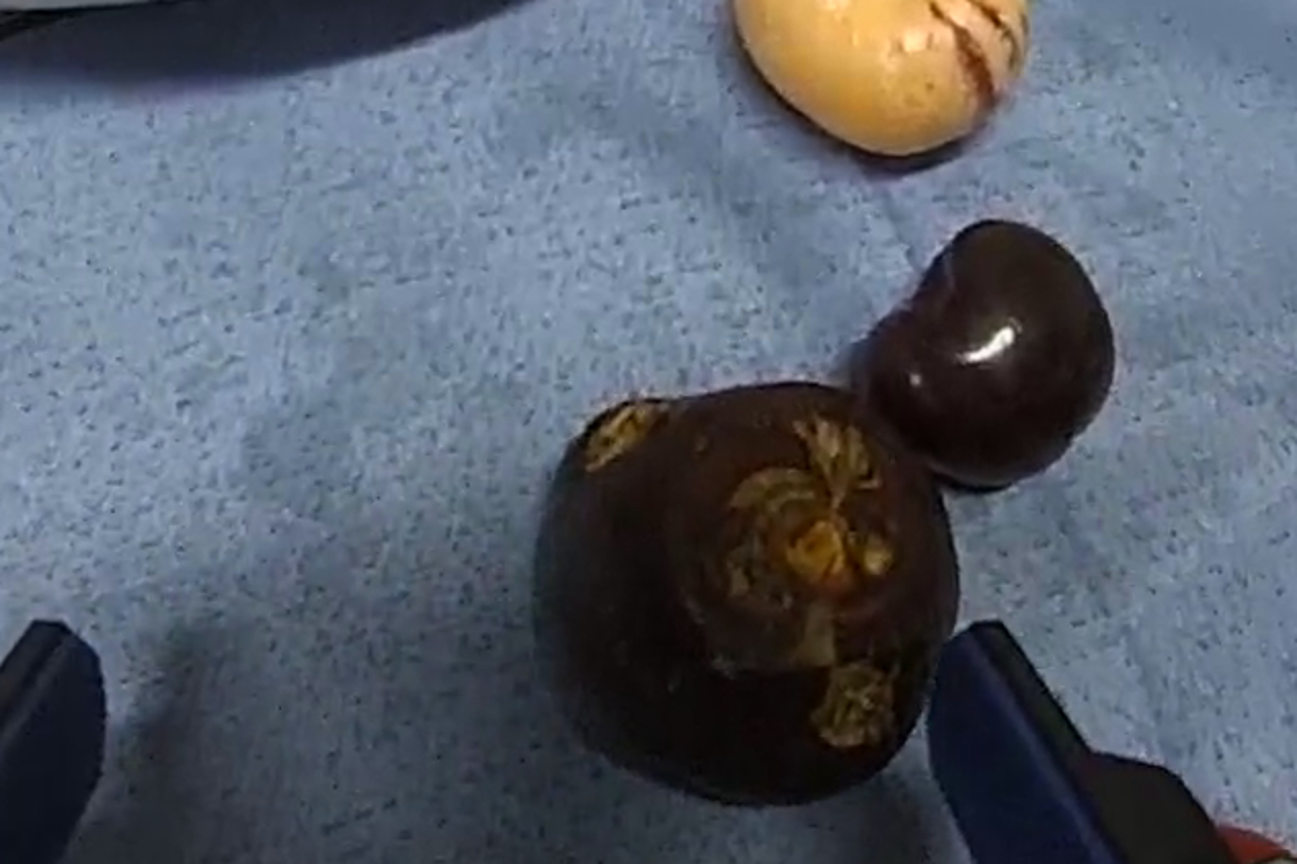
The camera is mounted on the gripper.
<question>After mirroring the image left-to-right, which would appear higher, the dark cherry seen at (996, 351) or the dark brown fruit seen at (750, 598)?
[A] the dark brown fruit [B] the dark cherry</question>
<answer>B</answer>
<question>From the camera's view, the space between the dark brown fruit seen at (750, 598) and the dark cherry seen at (996, 351) lies on which side of the dark brown fruit seen at (750, 598), left or right?
[A] right [B] left</question>
<answer>A</answer>
<question>If the dark brown fruit seen at (750, 598) were stacked directly on top of the dark cherry seen at (996, 351), which way would the dark brown fruit seen at (750, 598) have to shift sideways in the image: right or left?
[A] right [B] left</question>
<answer>A</answer>
